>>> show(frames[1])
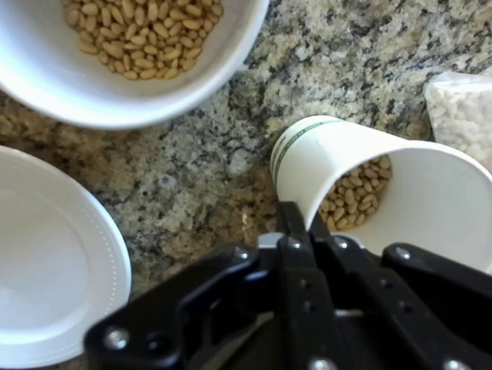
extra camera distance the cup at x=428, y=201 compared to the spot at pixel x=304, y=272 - 101 millimeters
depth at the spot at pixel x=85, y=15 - 191 millimeters
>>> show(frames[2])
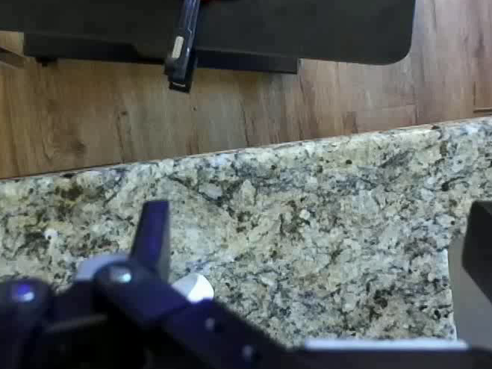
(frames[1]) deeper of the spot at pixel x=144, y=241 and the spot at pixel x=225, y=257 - The spot at pixel x=144, y=241
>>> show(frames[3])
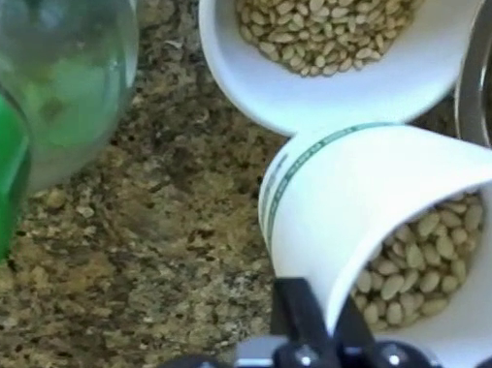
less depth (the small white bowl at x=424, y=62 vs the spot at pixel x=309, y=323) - The spot at pixel x=309, y=323
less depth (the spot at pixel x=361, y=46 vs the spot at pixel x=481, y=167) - The spot at pixel x=481, y=167
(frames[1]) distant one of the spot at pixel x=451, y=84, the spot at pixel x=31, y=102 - The spot at pixel x=451, y=84
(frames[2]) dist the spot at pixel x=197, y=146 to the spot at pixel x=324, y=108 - 358 millimeters
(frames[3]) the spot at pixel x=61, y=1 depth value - 170 millimeters
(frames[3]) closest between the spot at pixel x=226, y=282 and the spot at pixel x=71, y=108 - The spot at pixel x=71, y=108
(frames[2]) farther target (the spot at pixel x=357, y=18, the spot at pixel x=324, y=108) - The spot at pixel x=324, y=108
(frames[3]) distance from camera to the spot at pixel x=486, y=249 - 228 millimeters
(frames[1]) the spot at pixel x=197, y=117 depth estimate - 237 millimeters
